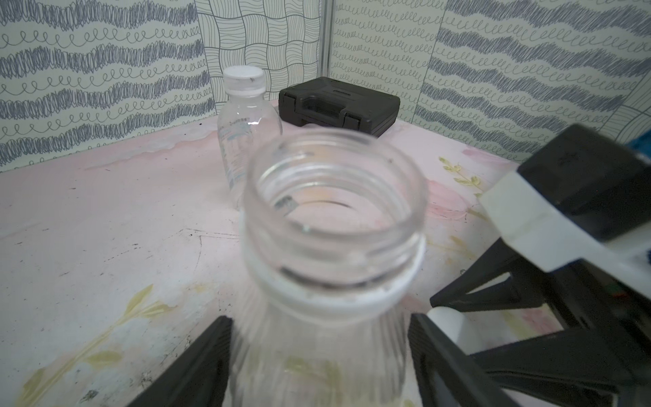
width of the white cap @ column 245, row 82 (centimetres): 3.9
range the white cap @ column 245, row 82 to the bottle @ column 249, row 124 (centimetres): 3.8
